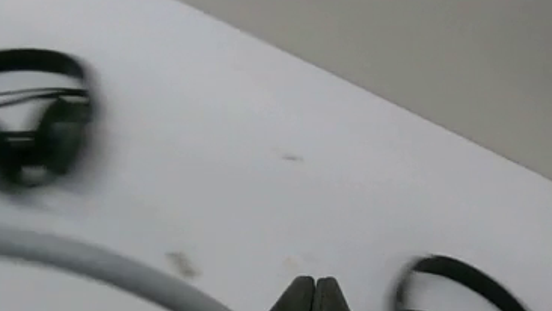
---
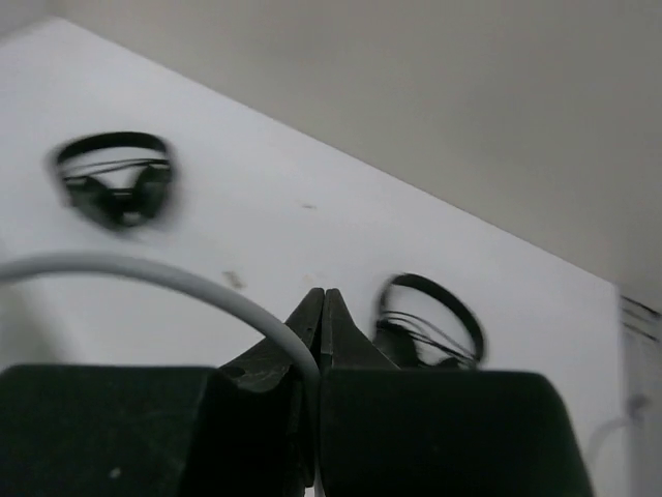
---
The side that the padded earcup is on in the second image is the left.
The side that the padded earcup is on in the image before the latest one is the left.
